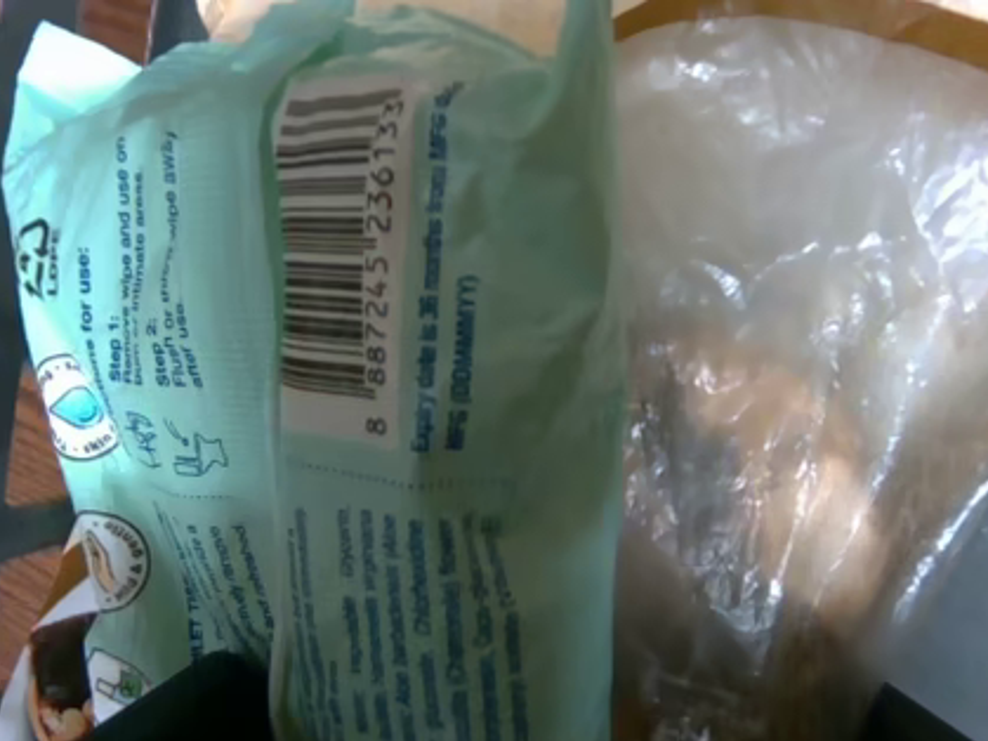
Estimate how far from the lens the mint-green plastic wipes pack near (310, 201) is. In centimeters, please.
~6.9 cm
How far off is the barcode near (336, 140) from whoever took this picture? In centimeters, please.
~6.8 cm
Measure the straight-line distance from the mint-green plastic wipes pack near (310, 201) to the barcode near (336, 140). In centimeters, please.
~0.6 cm
